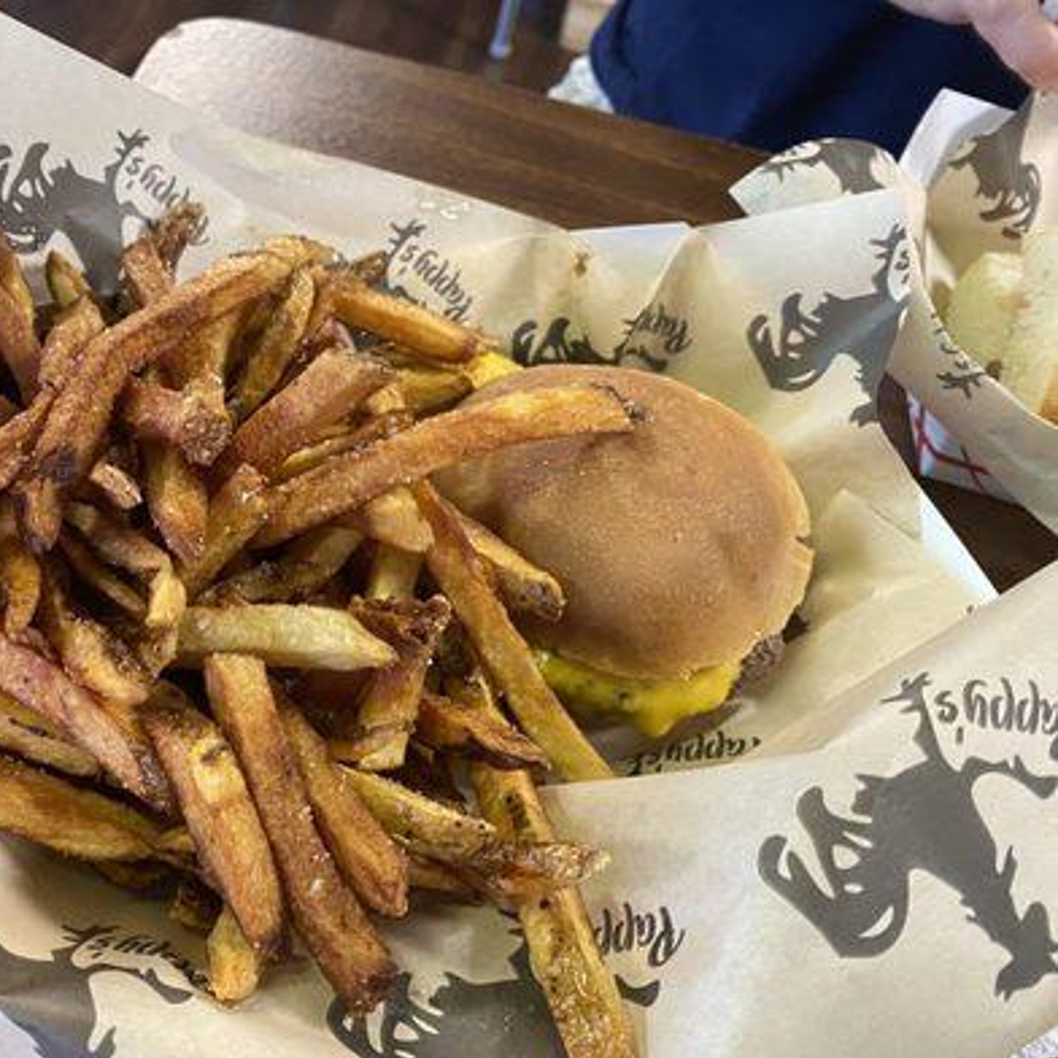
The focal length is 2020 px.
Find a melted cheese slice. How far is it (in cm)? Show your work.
Position in the image: (638, 694)
Edge pixels: (546, 681), (724, 700)
Span in the image = sqrt((724 - 546)**2 + (700 - 681)**2) = 179 px
Real span ~ 4.9 cm
Depth = focal length * real span / span in the image = 2020 * 4.9 / 179 = 55.3 cm
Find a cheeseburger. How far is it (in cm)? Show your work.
Position in the image: (649, 551)
Edge pixels: (570, 365), (719, 713)
Span in the image = sqrt((719 - 570)**2 + (713 - 365)**2) = 379 px
Real span ~ 10.2 cm
Depth = focal length * real span / span in the image = 2020 * 10.2 / 379 = 54.4 cm
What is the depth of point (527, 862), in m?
0.452
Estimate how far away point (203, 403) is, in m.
0.474
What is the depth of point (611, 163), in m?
0.730
